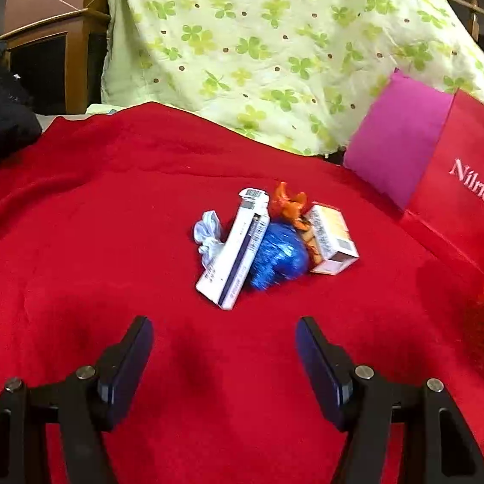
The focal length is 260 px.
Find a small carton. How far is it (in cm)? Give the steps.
Pixel: (221, 282)
Edges: (212, 300), (263, 191)
Size in the image = √((263 - 212)² + (300 - 191)²) = 120 px
Physical size ≈ 12.4 cm
Distance = focal length × physical size / size in the image = 260 × 12.4 / 120 = 26.9 cm
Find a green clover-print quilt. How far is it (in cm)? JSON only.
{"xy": [283, 52], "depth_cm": 73.5}
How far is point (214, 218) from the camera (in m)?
0.310
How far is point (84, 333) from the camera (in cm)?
21.9
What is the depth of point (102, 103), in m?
0.830
